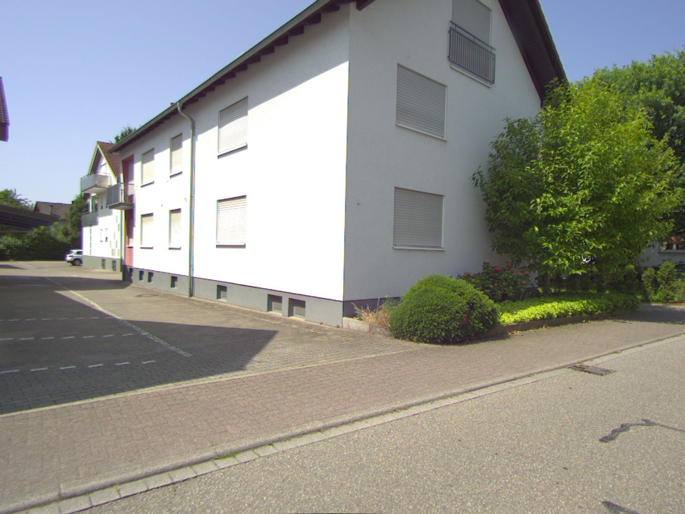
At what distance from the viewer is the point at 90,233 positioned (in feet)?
131

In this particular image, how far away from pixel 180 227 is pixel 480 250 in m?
10.6

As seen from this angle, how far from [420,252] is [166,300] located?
847 centimetres

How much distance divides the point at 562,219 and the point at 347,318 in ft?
20.3

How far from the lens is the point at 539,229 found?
10.7 metres

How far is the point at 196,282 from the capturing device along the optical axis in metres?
14.5

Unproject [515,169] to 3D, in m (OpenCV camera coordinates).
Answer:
(4.44, -2.16, 10.90)

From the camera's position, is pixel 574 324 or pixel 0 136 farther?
pixel 0 136

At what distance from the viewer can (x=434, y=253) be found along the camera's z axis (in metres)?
10.9

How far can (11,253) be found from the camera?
50917mm

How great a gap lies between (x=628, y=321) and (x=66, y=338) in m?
12.0

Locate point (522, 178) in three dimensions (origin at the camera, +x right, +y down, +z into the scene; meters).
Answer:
(4.34, -1.81, 10.26)

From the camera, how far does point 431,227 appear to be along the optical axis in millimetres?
10875

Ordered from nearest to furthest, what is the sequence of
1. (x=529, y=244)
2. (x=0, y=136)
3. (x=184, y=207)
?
1. (x=529, y=244)
2. (x=184, y=207)
3. (x=0, y=136)

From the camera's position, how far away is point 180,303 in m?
12.7

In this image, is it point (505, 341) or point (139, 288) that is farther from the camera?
point (139, 288)

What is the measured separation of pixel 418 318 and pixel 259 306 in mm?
5365

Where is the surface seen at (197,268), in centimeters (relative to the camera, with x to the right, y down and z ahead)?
(-502, 39, 1449)

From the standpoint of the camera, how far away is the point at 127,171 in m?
22.2

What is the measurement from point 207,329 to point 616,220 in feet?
32.9

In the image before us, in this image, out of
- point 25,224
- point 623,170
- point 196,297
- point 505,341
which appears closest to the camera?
point 505,341

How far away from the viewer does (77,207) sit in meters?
56.7

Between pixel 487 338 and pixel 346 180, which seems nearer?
pixel 487 338
